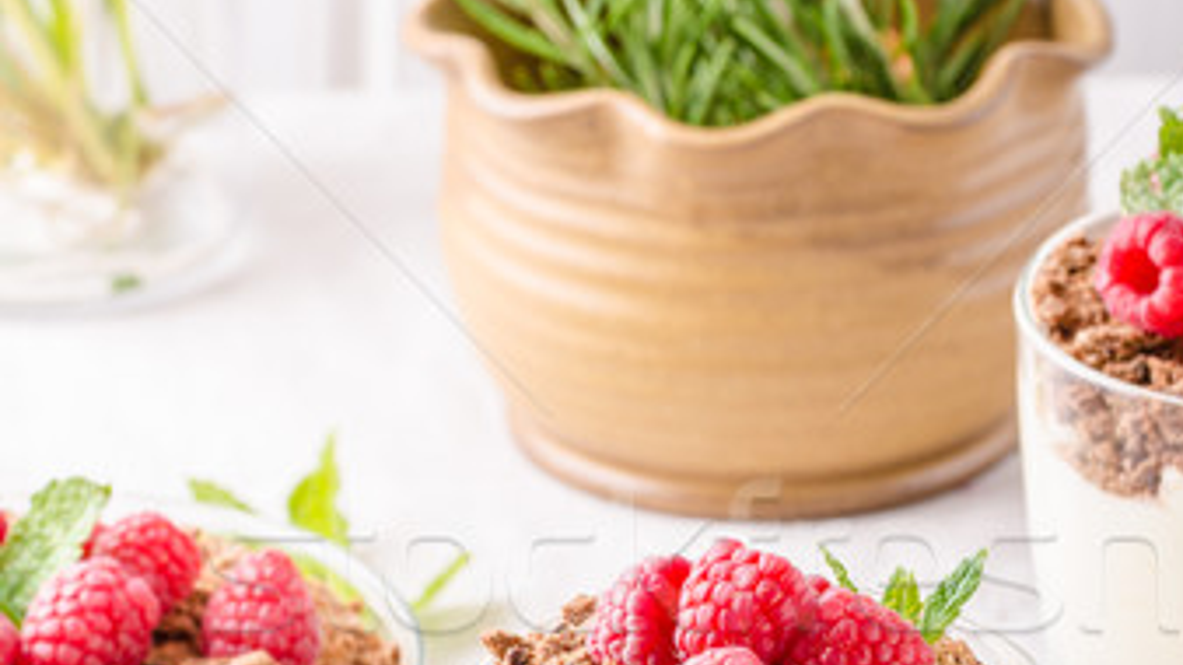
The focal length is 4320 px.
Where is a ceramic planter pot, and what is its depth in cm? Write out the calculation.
Position in the image: (764, 260)
Edge pixels: (463, 309), (1079, 211)
Size in the image = √((1079 - 463)² + (309 - 211)²) = 624 px
True size ≈ 12.1 cm
Depth = focal length × true size / size in the image = 4320 × 12.1 / 624 = 83.8 cm
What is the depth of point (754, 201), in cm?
82.3
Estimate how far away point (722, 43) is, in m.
0.854
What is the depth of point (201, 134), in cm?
96.3
